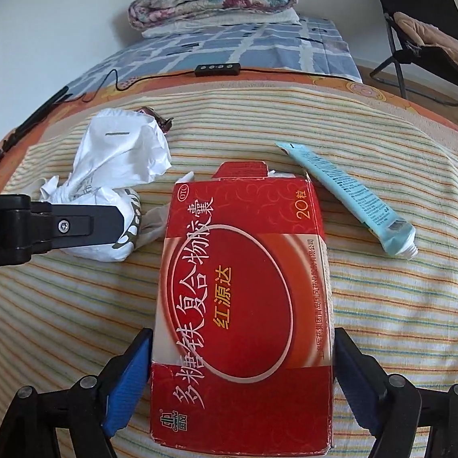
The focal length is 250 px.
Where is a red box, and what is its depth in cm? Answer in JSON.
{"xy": [241, 368], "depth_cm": 8.9}
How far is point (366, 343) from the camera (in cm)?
10.8
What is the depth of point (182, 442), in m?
0.08
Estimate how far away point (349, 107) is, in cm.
18.2
